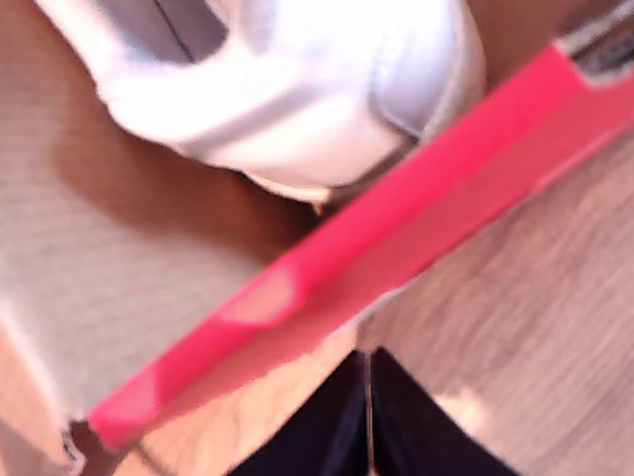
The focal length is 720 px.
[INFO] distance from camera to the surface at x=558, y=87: 0.073 metres
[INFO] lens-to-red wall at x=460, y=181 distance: 0.081 metres
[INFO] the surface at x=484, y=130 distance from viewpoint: 0.077 metres
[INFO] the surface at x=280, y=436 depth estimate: 0.099 metres
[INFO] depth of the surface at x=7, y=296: 0.116 metres
